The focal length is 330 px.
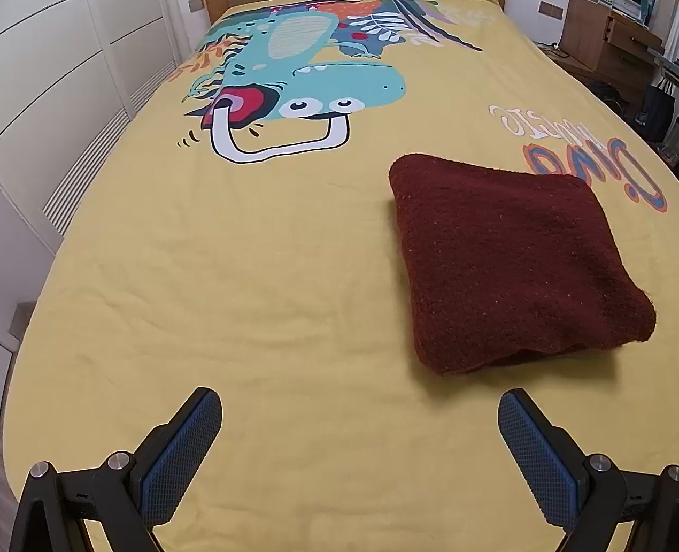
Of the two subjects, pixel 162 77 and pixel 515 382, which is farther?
pixel 162 77

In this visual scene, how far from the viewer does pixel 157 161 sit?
517 millimetres

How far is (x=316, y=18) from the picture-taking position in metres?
0.97

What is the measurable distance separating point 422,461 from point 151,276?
36.0 centimetres

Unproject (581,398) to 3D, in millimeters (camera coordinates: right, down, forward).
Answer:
(232, 116, 234)

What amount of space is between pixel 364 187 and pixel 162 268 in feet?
0.90

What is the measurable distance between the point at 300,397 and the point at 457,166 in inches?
11.04

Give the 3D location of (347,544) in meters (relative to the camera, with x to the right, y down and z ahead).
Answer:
(0.003, 0.208, 0.190)

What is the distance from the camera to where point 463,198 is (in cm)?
28.6

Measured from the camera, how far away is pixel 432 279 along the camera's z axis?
0.26 metres

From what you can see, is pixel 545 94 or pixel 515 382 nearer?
pixel 515 382

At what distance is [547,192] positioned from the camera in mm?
295

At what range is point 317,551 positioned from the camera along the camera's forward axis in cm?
18.9

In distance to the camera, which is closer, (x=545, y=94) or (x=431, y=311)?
(x=431, y=311)

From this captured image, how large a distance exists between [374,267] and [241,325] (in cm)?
14.6

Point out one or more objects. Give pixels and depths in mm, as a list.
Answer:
- yellow bed cover [248, 308]: 320 mm
- dark red fuzzy garment [510, 260]: 252 mm

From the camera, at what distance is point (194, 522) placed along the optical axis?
8.02 inches

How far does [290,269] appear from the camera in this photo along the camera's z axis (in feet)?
1.12
